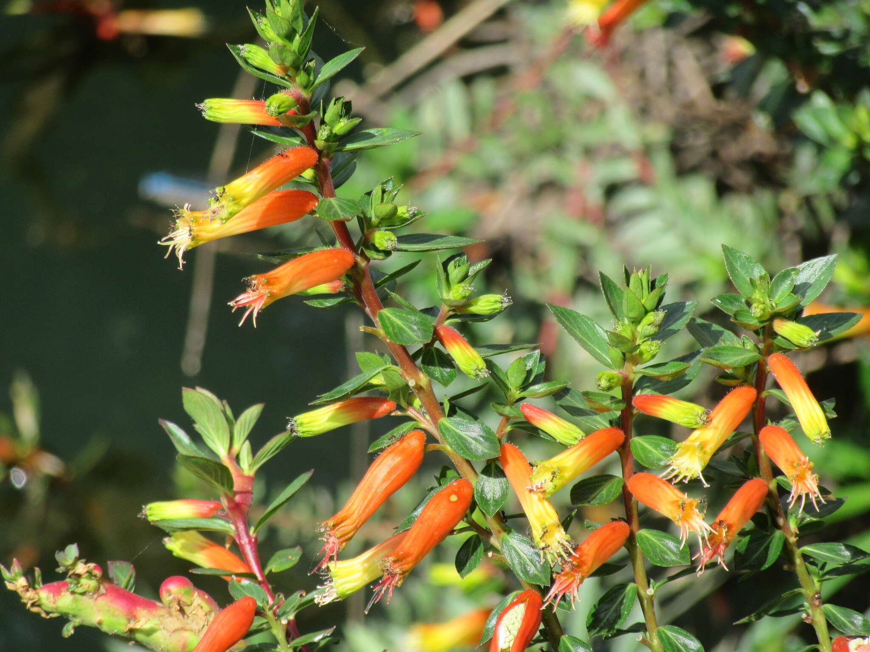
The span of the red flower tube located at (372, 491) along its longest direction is 2.9cm.
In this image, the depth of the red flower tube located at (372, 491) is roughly 18.9cm.
